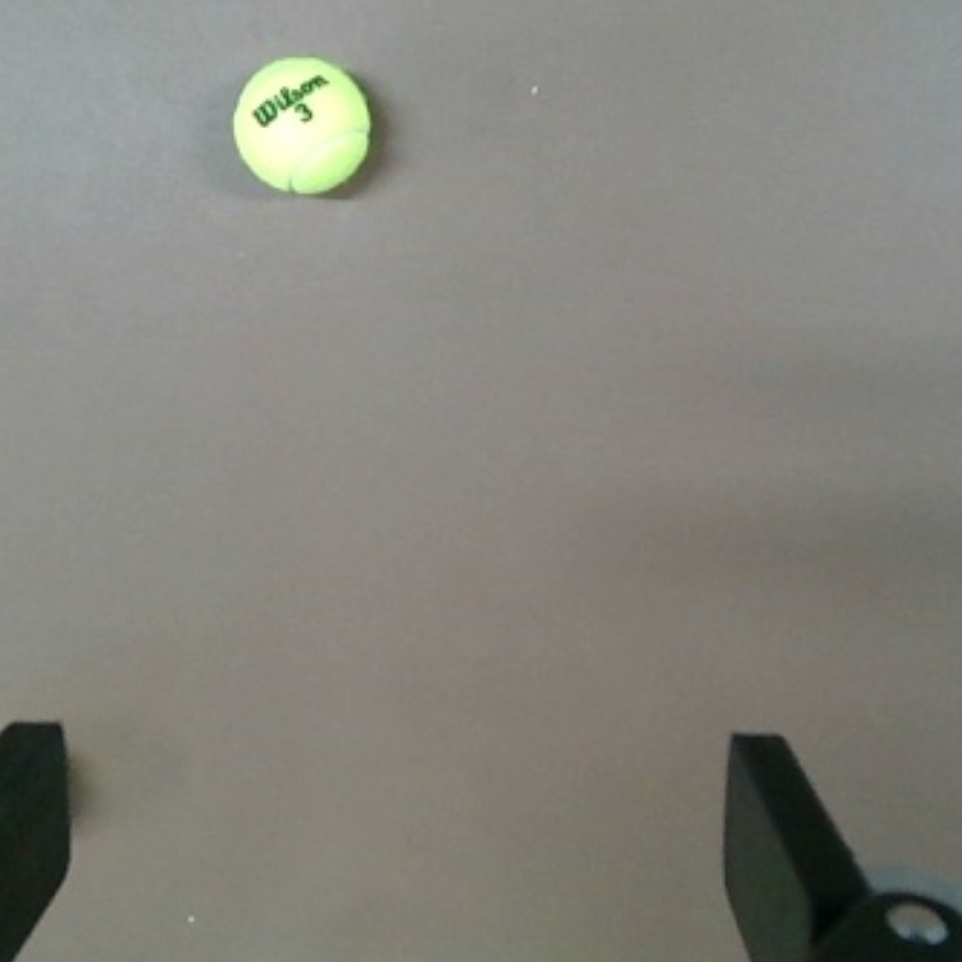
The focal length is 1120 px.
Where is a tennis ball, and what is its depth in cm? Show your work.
Pixel: (301, 114)
Edges: (235, 125), (368, 125)
Size in pixels = 368 − 235 = 133 px
True size ≈ 6.6 cm
Depth = focal length × true size / size in pixels = 1120 × 6.6 / 133 = 55.6 cm
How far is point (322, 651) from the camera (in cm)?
65.2
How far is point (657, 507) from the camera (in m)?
0.63
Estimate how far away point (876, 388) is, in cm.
62.2
